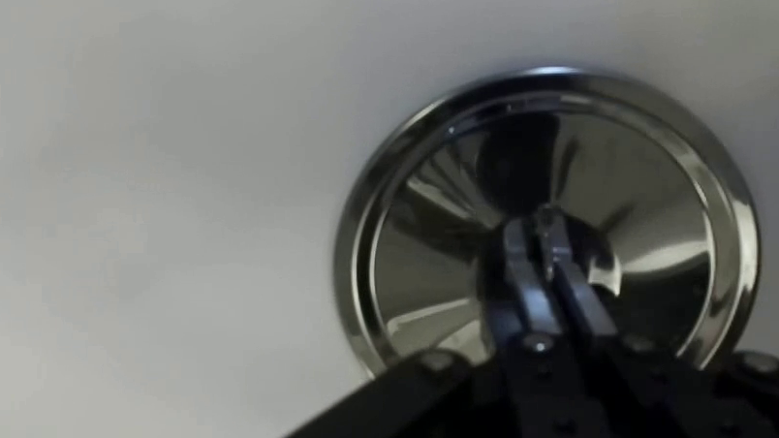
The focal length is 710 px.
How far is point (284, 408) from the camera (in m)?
0.191
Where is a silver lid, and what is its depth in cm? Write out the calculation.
Position in the image: (557, 136)
Edge pixels: (341, 223), (754, 214)
Apparent size = sqrt((754 - 341)^2 + (223 - 214)^2) = 413 px
Actual size ≈ 9.5 cm
Distance = focal length * actual size / apparent size = 710 * 9.5 / 413 = 16.3 cm
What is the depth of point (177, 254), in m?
0.177
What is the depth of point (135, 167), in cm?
16.9
